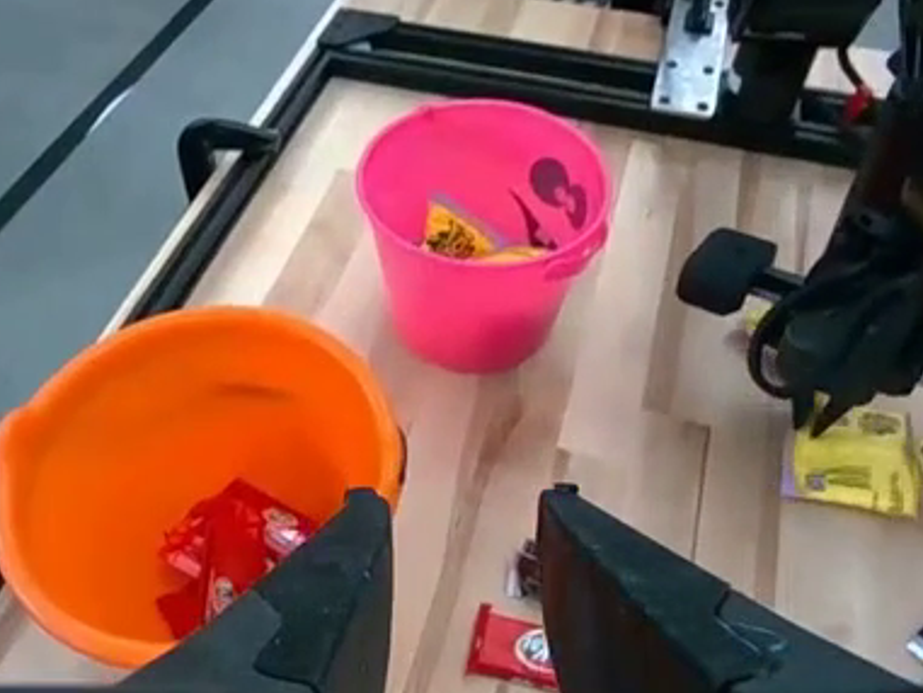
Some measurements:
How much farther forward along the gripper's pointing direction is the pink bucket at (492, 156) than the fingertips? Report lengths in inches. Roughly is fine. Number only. 17
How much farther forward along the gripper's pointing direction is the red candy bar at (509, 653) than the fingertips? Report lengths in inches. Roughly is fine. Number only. 9
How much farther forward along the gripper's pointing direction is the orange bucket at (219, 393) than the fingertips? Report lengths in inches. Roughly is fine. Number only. 11
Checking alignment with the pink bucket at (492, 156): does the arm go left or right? right
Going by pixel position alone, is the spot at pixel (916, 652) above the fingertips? no
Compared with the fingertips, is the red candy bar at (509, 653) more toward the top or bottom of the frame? bottom
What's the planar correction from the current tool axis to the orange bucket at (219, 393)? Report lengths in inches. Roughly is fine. 4 to the left and 3 down
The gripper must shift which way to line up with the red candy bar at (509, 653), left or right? right
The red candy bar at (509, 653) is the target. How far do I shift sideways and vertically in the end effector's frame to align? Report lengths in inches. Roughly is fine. 2 to the right and 8 down
